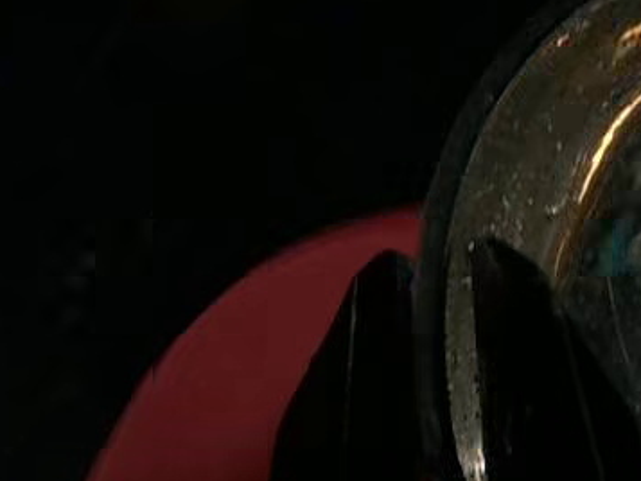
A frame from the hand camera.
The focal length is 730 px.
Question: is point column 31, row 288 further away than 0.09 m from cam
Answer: yes

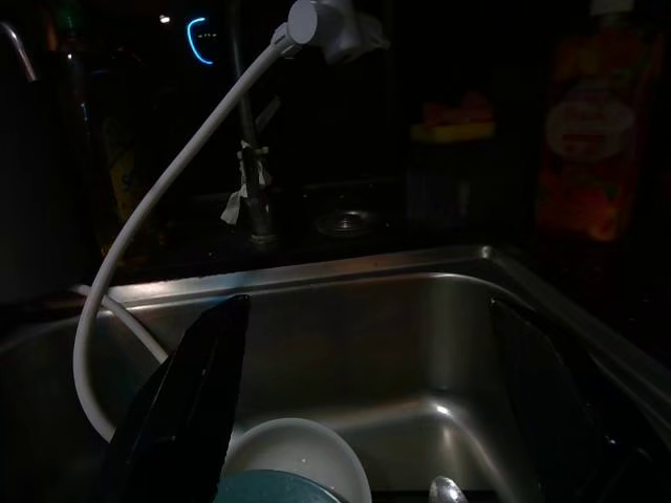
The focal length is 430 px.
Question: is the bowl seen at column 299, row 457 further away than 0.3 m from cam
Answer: yes

